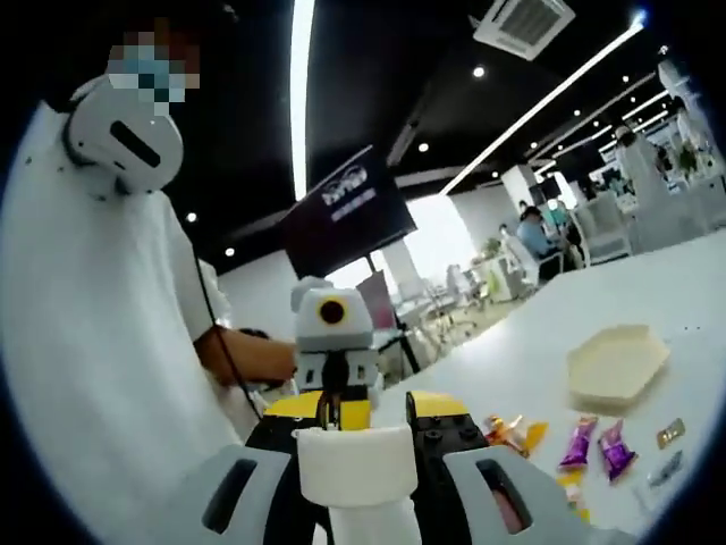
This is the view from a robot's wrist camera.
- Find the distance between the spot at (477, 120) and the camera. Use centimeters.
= 303
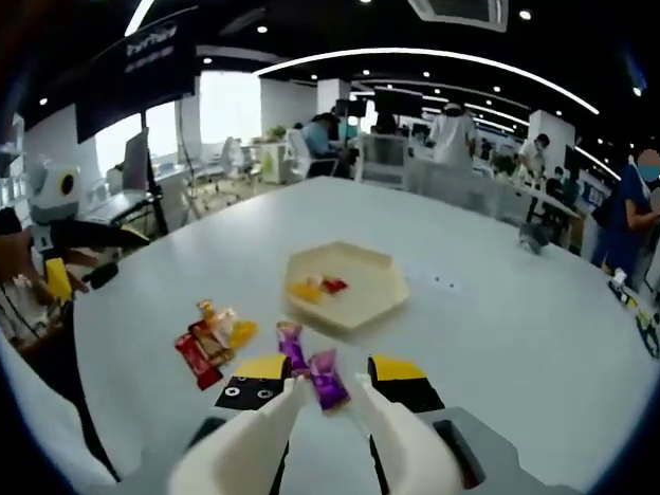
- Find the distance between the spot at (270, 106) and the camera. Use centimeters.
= 489
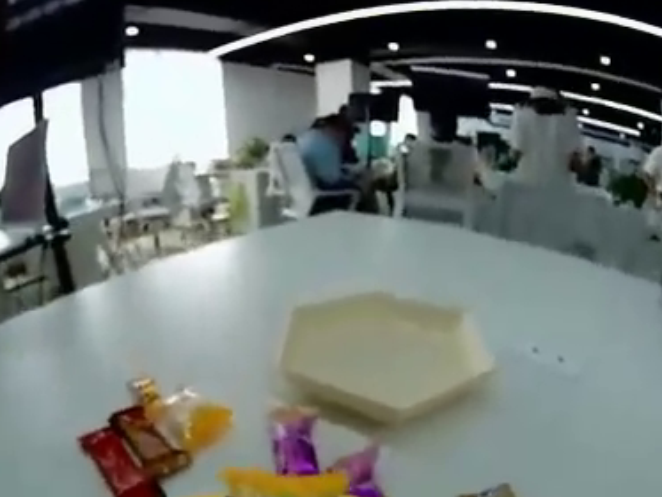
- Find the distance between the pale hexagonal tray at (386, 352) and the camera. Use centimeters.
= 38
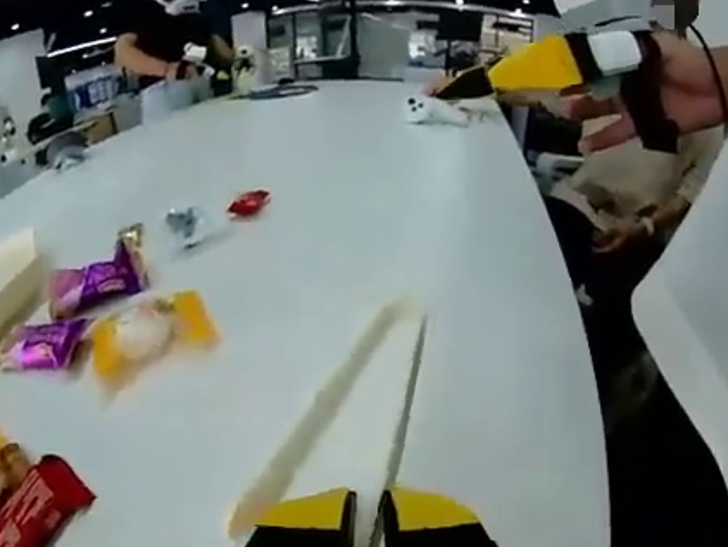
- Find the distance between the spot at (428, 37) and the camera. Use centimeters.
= 466
